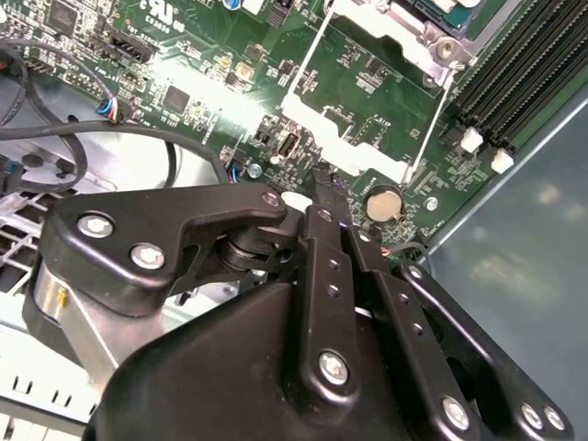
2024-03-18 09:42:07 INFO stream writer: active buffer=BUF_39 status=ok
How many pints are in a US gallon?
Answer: There are eight pints in a US gallon.
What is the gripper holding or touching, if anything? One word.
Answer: Unclear
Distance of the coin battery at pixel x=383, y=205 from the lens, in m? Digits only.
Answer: 0.20
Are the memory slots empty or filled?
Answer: The memory slots look empty.
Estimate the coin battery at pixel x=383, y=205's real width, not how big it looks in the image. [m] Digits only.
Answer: 0.02
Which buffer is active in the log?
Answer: BUF_39
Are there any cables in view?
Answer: Yes, on the left.
